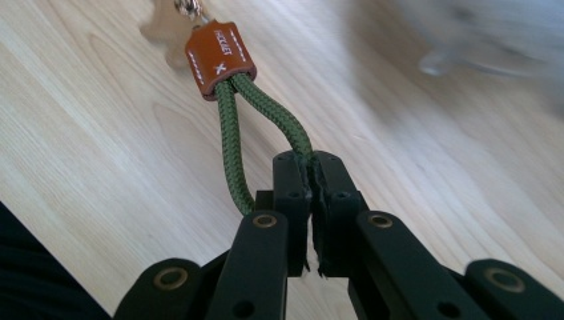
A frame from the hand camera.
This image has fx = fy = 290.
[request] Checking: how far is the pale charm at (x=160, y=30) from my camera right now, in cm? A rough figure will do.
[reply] Around 17 cm.
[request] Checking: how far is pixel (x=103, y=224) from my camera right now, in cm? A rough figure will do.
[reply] Around 19 cm.
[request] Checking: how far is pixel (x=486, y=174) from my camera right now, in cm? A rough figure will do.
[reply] Around 17 cm.
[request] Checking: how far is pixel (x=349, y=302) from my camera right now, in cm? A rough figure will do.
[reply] Around 18 cm.
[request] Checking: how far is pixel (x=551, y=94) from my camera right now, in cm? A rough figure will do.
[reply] Around 16 cm.
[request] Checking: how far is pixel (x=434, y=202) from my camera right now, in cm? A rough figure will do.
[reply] Around 17 cm.
